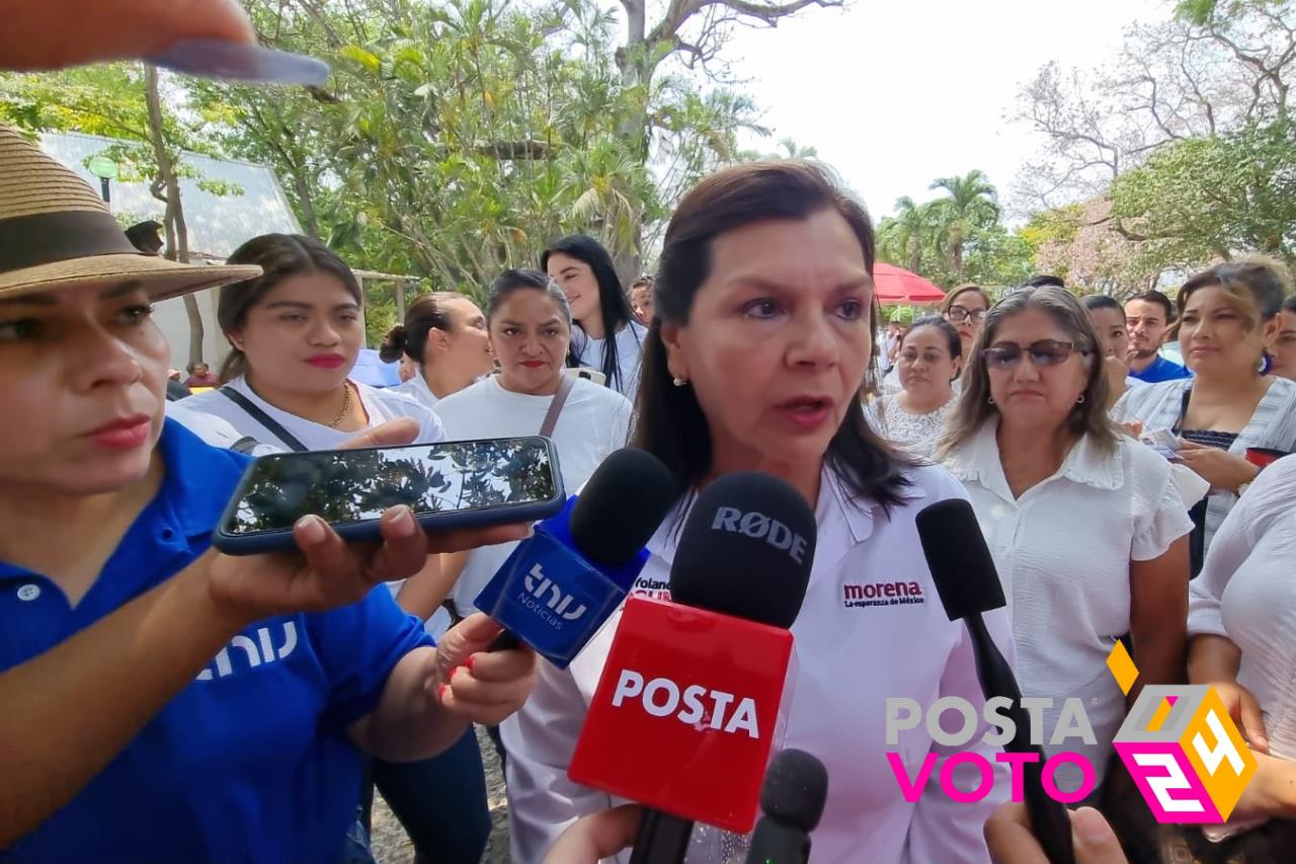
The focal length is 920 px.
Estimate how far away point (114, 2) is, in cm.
43.9
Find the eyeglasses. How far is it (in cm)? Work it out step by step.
Position in the image: (1036, 351)
Endpoints: (981, 356), (1088, 351)
Apparent size = sqrt((1088 - 981)^2 + (356 - 351)^2) = 107 px
Real size: about 12.8 cm
Distance from the camera = focal length * real size / apparent size = 920 * 12.8 / 107 = 110.1 cm
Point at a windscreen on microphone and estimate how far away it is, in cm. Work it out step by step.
Position in the image: (745, 550)
Endpoints: (722, 614), (773, 477)
Apparent size = sqrt((773 - 722)^2 + (614 - 477)^2) = 146 px
Real size: about 7.1 cm
Distance from the camera = focal length * real size / apparent size = 920 * 7.1 / 146 = 44.7 cm
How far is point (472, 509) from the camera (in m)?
0.476
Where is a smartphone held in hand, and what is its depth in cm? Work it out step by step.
Position in the image: (392, 483)
Endpoints: (226, 508), (560, 472)
Apparent size = sqrt((560 - 226)^2 + (508 - 472)^2) = 336 px
Real size: about 18.2 cm
Distance from the camera = focal length * real size / apparent size = 920 * 18.2 / 336 = 49.8 cm
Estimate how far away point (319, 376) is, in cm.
109.4
